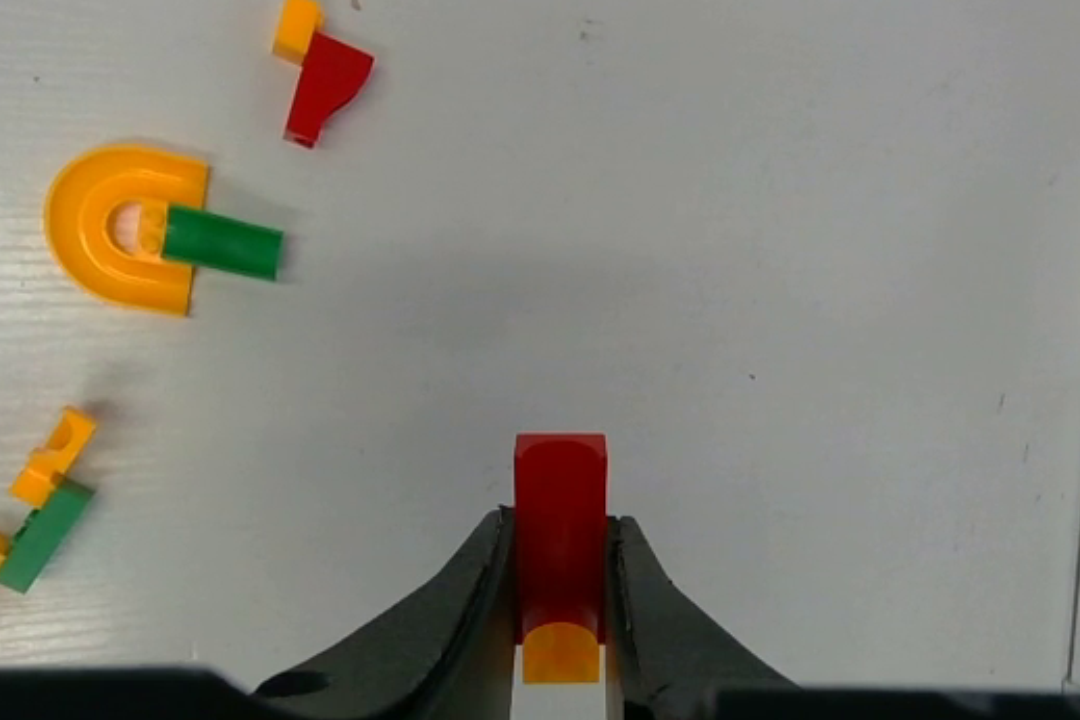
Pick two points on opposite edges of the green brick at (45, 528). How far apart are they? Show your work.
Real span ≈ 3.4 cm
Edge pixels: (6, 585), (76, 485)
Apparent span = √((76 − 6)² + (585 − 485)²) = 122 px
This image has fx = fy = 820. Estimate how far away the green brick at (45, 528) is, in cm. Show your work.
Depth = focal length × real span ÷ apparent span = 820 × 3.4 ÷ 122 = 22.9 cm
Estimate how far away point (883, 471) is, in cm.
39.0
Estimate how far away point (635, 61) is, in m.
0.307
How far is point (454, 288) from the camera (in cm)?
29.1
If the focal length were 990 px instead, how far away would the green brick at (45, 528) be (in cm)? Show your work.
Depth = focal length × real span ÷ apparent span = 990 × 3.4 ÷ 122 = 27.6 cm
